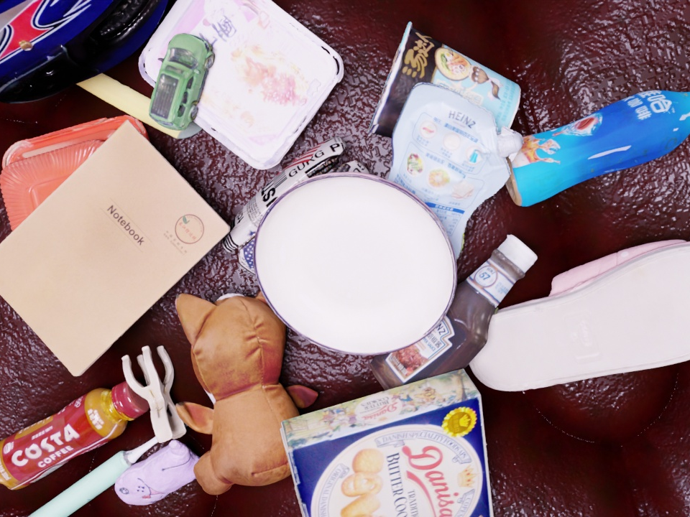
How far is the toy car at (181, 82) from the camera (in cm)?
61.9
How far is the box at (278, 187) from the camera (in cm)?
66.7
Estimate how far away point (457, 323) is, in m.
0.63
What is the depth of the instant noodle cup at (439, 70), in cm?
62.3
